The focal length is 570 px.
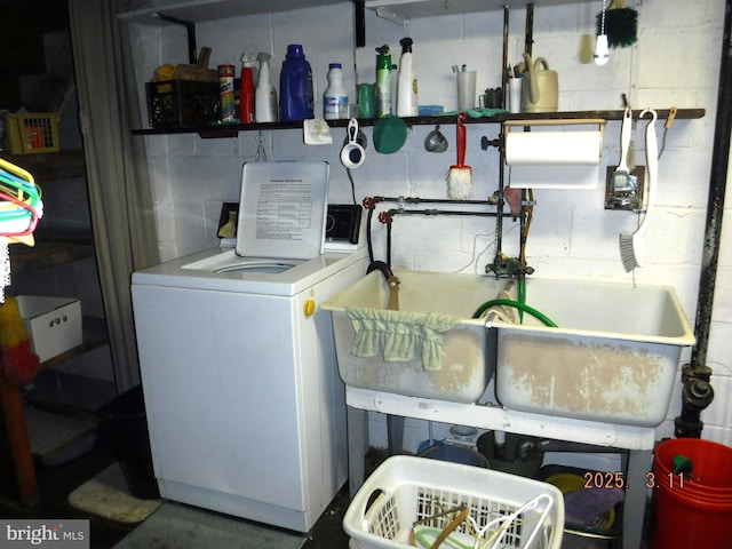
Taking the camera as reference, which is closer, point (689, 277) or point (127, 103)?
point (689, 277)

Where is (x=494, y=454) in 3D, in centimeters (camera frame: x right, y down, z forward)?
(46, 64, 202)

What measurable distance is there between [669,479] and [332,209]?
4.80 feet

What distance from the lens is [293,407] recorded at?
1.81 m

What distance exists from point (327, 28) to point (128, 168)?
3.23 feet

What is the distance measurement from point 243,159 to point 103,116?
56cm

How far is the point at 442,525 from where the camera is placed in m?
1.60

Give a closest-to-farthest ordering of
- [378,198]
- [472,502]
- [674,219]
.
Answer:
[472,502] < [674,219] < [378,198]

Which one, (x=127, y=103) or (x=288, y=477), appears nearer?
(x=288, y=477)

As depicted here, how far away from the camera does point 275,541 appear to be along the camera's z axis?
195 centimetres

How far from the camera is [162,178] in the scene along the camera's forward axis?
259cm

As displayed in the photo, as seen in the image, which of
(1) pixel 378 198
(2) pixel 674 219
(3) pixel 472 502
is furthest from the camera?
(1) pixel 378 198

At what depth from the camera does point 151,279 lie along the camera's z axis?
1898 mm

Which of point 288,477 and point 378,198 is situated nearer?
point 288,477

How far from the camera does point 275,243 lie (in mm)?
2283

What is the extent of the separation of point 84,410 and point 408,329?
5.98 feet

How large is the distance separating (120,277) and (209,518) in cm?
101

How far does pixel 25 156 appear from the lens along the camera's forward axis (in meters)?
2.21

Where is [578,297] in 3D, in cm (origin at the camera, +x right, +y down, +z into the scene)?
(75, 8, 201)

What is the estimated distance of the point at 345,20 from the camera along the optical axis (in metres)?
2.16

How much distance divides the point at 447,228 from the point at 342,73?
0.71m

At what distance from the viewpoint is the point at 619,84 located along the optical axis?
183 centimetres

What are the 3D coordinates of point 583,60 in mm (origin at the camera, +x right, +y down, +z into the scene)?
(709, -698, 1855)
